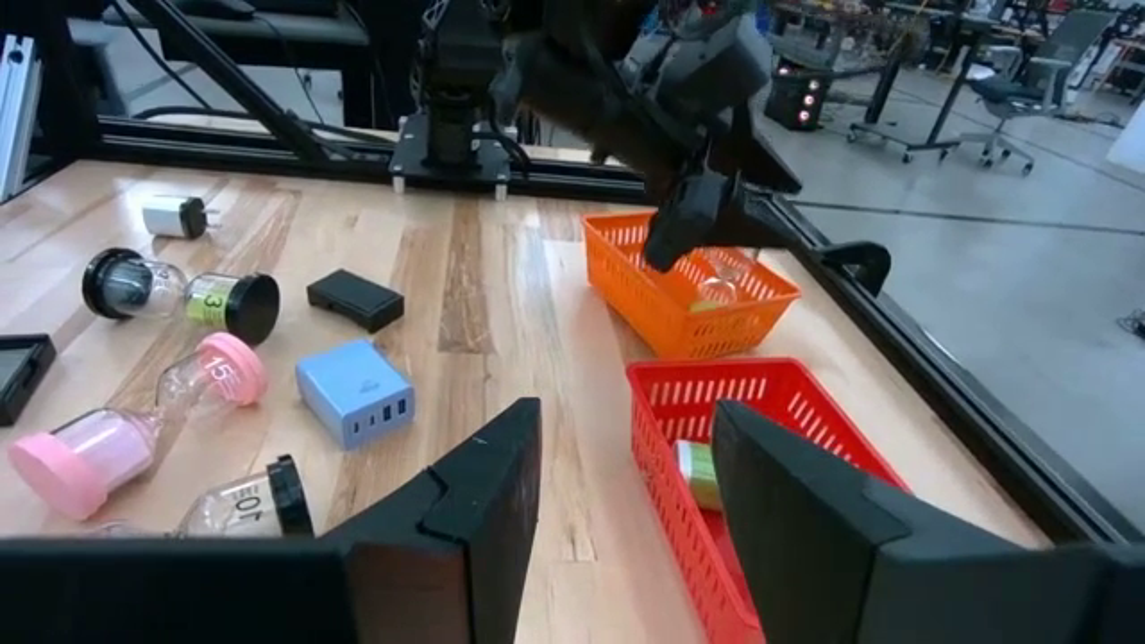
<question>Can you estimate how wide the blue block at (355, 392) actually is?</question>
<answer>0.05 m</answer>
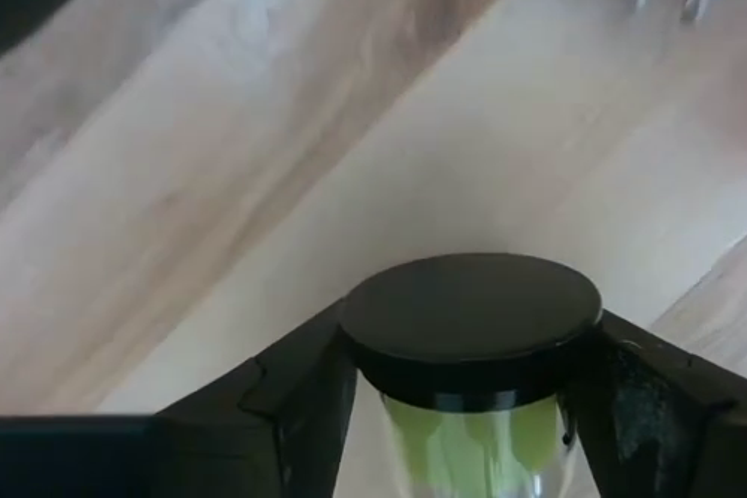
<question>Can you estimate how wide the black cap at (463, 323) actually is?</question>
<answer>0.04 m</answer>
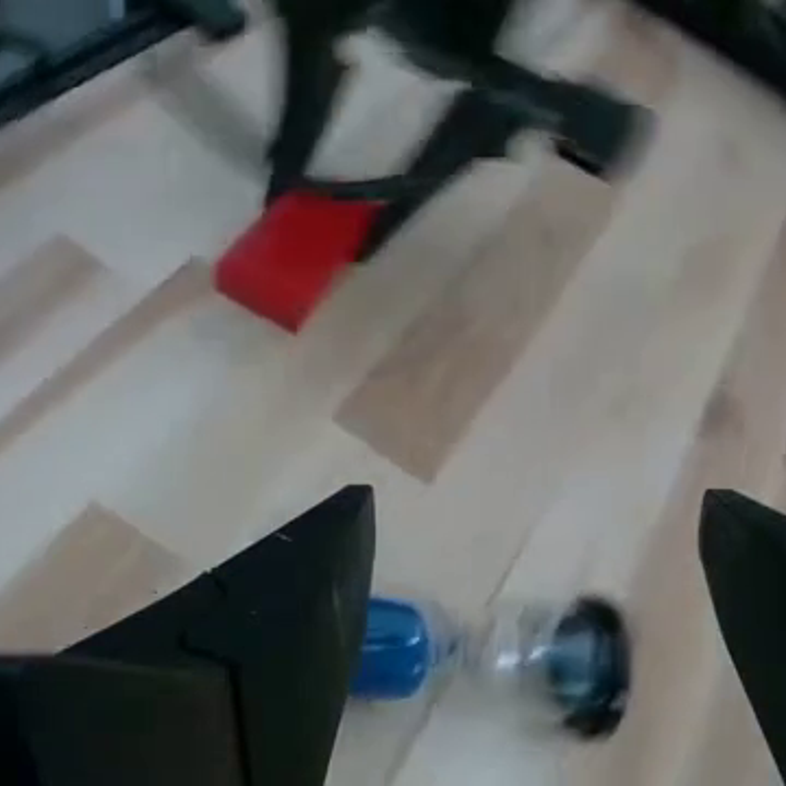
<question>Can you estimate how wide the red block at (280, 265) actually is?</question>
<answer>0.03 m</answer>
